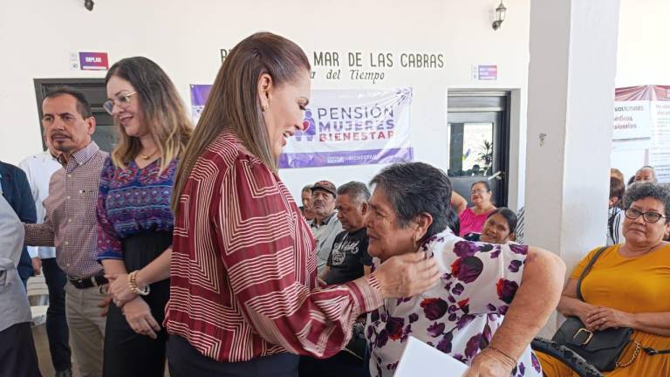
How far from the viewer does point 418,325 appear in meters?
1.23

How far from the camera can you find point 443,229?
1.27m

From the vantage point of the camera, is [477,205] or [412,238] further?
[477,205]

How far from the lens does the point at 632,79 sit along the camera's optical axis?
555 cm

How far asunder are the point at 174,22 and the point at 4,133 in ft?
5.91

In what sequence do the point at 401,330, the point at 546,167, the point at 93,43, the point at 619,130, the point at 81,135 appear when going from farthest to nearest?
the point at 619,130
the point at 93,43
the point at 546,167
the point at 81,135
the point at 401,330

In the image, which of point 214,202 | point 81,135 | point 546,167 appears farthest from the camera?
point 546,167

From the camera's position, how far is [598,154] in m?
2.32

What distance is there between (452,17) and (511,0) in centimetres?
78

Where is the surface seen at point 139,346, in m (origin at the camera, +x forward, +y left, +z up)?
(1.35, 0.63, -0.50)

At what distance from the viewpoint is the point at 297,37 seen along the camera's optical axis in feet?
14.5

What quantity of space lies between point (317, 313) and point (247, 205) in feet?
0.78

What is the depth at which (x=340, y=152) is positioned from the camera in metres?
4.76

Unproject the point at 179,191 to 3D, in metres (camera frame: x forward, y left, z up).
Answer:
(0.93, 0.34, -0.01)

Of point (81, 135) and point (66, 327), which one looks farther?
point (66, 327)

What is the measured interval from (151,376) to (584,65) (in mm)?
2463

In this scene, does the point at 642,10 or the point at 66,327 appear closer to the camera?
the point at 66,327

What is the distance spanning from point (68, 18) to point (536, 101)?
12.9 ft

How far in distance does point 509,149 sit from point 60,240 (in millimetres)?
4964

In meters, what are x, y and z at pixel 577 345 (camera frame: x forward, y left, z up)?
(1.92, -1.10, -0.71)

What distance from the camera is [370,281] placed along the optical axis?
0.85m

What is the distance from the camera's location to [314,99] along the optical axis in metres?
4.59

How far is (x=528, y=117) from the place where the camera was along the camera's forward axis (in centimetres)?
247
